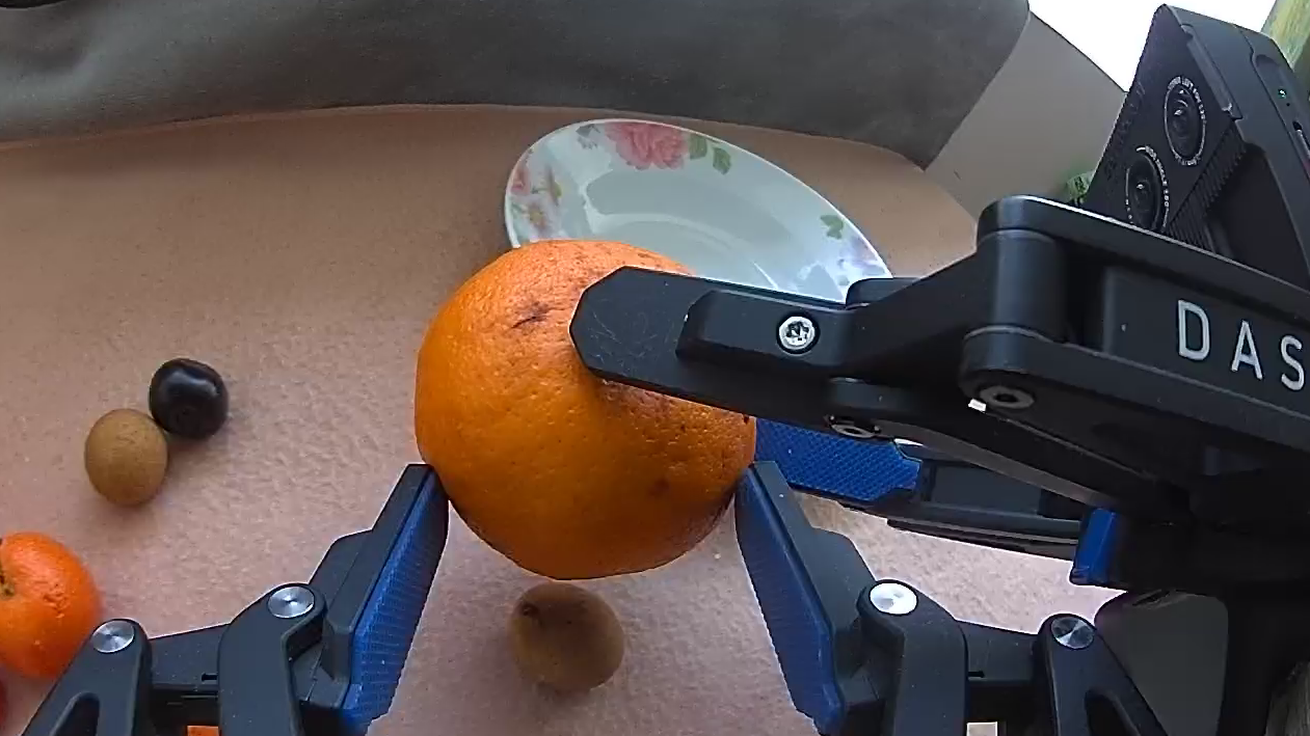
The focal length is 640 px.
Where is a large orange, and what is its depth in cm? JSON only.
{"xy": [580, 411], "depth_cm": 10.4}
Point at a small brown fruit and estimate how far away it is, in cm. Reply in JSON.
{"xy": [566, 636], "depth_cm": 13.9}
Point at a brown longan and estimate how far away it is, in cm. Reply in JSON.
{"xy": [128, 458], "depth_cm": 13.2}
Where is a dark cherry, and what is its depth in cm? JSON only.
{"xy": [187, 398], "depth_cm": 15.2}
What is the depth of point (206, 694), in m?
0.061
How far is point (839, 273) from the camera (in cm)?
28.8
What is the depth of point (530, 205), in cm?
24.4
